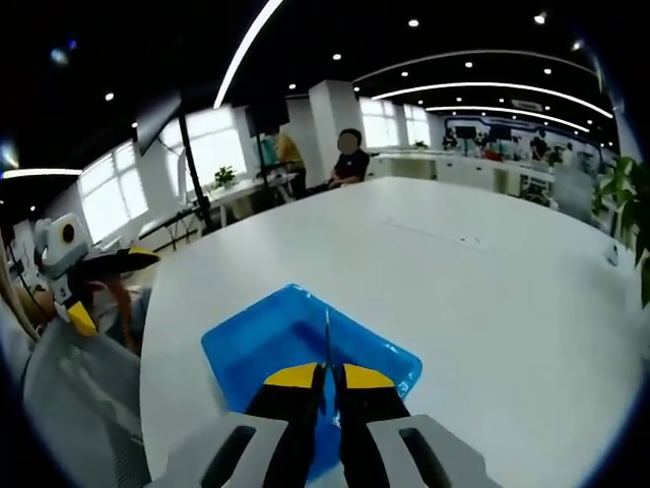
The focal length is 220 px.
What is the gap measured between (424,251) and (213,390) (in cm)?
37.5

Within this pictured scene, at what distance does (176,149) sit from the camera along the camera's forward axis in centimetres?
276.7

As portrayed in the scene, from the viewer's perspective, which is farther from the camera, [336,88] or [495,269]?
[336,88]

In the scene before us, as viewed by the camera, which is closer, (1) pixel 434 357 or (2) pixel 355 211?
(1) pixel 434 357

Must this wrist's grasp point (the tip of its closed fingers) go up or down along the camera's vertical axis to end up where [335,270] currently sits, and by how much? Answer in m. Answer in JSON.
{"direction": "up", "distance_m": 0.044}

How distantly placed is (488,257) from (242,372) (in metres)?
0.40

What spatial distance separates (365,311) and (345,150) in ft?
6.55

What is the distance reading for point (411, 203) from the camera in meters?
0.60

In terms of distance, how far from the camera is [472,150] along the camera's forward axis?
139.79 inches

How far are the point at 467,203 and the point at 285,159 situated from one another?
159.9cm

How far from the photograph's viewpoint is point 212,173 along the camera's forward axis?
333.4cm

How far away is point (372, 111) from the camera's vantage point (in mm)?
4246

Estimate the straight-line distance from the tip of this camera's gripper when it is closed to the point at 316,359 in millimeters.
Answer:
86

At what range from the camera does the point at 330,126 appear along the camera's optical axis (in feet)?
10.45

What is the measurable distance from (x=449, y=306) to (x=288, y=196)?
2188 millimetres

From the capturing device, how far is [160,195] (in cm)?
288.1

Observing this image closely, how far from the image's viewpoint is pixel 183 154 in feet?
2.18

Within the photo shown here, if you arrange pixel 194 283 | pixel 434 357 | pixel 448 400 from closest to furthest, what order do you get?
pixel 448 400
pixel 434 357
pixel 194 283

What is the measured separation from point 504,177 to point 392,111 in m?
4.00

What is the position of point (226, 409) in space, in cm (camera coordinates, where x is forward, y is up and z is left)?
(15.5, -14.5, 9.8)

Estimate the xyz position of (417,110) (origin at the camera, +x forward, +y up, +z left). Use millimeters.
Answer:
(4953, 4567, -2747)

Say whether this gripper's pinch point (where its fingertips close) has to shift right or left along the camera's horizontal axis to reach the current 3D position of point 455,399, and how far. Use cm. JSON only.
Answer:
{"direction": "right", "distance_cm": 10.7}

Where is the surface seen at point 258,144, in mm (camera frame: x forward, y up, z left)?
(1555, 969, 584)

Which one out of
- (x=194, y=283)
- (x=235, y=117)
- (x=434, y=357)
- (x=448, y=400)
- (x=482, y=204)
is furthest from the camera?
(x=235, y=117)

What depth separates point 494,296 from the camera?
223mm

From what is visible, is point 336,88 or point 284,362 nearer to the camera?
point 284,362

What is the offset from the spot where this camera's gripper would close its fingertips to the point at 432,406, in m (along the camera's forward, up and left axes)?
(0.009, -0.062, -0.084)
